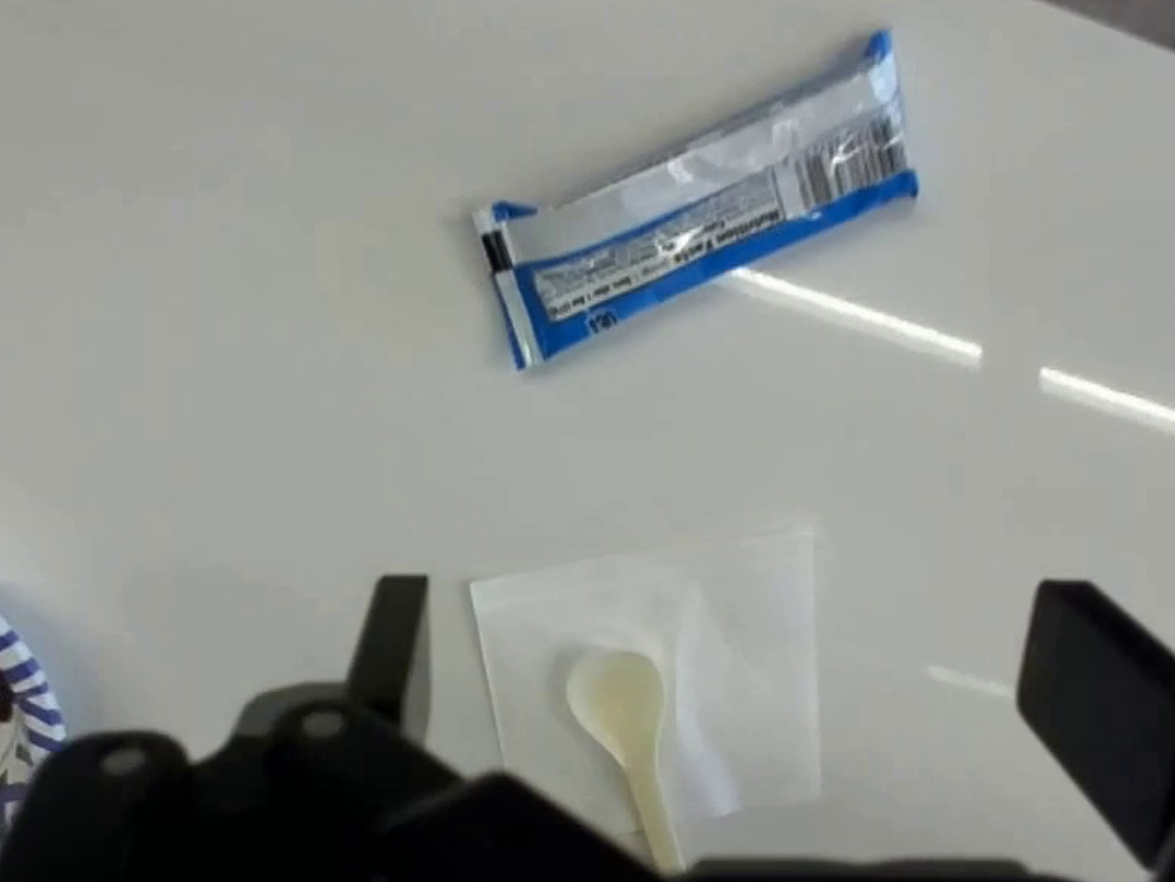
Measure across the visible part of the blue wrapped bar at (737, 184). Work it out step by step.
Actual size ≈ 13.2 cm
Endpoints: (494, 294), (902, 110)
Size in pixels = √((902 − 494)² + (294 − 110)²) = 448 px
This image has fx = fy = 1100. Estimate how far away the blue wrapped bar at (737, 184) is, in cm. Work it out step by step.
Distance = focal length × actual size / size in pixels = 1100 × 13.2 / 448 = 32.4 cm
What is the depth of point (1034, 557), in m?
0.40
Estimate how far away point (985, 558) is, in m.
0.40
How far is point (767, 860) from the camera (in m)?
0.45
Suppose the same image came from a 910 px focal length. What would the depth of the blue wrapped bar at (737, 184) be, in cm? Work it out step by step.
Distance = focal length × actual size / size in pixels = 910 × 13.2 / 448 = 26.8 cm
